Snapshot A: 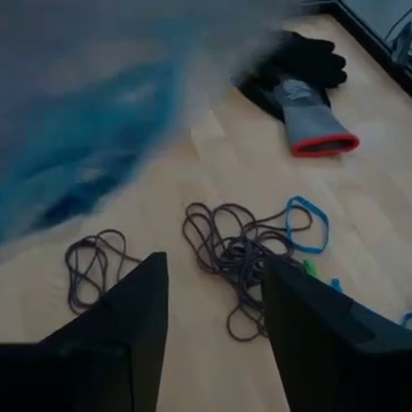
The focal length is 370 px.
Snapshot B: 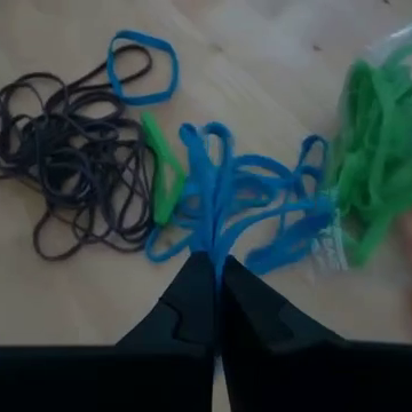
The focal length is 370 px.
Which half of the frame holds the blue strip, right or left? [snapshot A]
Right.
